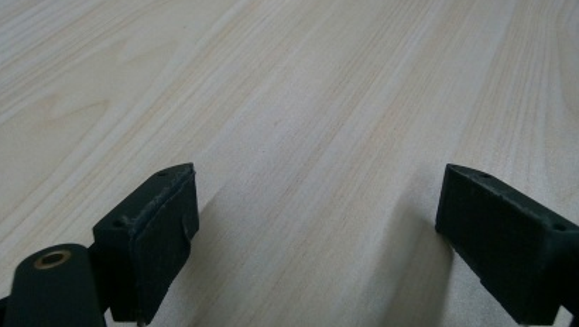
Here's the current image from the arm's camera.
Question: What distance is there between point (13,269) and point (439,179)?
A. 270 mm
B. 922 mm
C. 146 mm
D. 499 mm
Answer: C.

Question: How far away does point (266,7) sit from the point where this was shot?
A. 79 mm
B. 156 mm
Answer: B.

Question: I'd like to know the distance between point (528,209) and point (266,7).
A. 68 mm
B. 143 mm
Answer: B.

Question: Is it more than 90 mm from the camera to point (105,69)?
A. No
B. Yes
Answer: B.

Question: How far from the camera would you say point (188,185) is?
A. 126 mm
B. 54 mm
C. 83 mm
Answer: C.

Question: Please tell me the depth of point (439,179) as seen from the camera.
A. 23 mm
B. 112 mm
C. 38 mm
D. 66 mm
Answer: B.

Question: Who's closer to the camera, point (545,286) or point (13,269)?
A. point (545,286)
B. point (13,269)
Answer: A.

